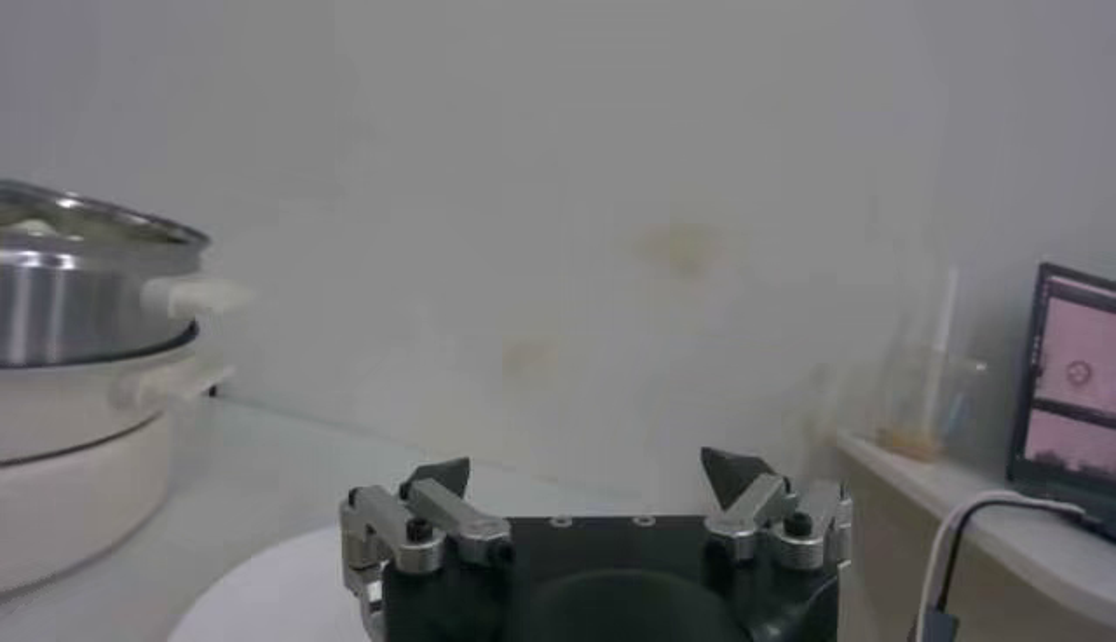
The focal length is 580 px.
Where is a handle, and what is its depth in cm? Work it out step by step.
Pixel: (183, 297)
Edges: (141, 301), (249, 290)
Span in pixels = √((249 - 141)² + (301 - 290)²) = 109 px
True span ≈ 7.5 cm
Distance = focal length × true span / span in pixels = 580 × 7.5 / 109 = 39.9 cm
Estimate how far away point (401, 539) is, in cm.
14.7
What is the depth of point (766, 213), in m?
0.689
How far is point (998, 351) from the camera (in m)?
0.724
